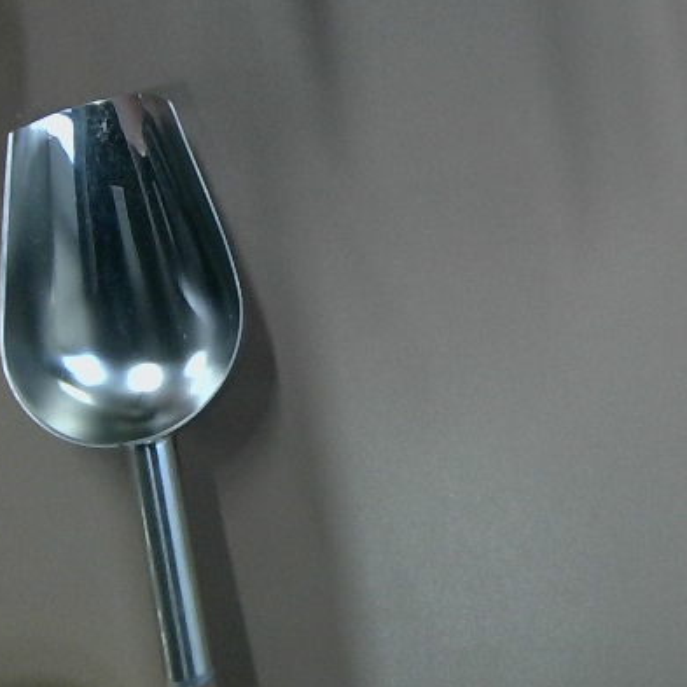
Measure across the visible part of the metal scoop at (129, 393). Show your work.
True size ~ 8.0 cm
Opposite edges: (13, 393), (219, 393)
Size in pixels = 219 - 13 = 206 px
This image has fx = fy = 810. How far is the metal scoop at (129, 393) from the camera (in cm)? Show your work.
Distance = focal length * true size / size in pixels = 810 * 8.0 / 206 = 31.5 cm
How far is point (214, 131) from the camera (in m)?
0.35
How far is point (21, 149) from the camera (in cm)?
33.1
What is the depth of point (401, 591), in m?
0.36
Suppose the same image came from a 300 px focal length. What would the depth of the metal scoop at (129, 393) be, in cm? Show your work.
Distance = focal length * true size / size in pixels = 300 * 8.0 / 206 = 11.7 cm
